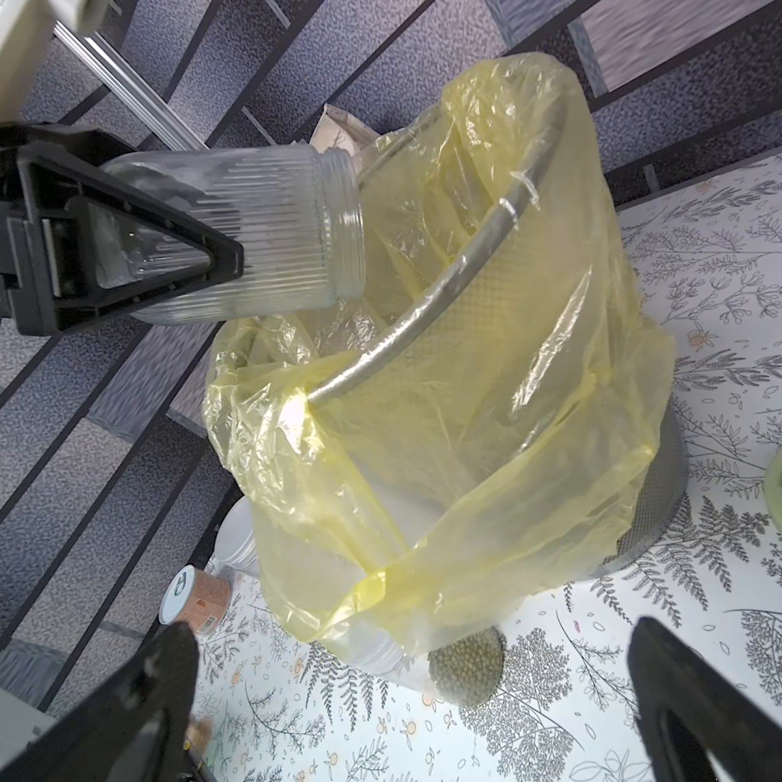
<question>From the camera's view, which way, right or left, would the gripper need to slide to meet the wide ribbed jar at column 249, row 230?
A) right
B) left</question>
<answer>B</answer>
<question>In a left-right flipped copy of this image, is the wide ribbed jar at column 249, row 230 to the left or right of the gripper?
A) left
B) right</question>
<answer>B</answer>
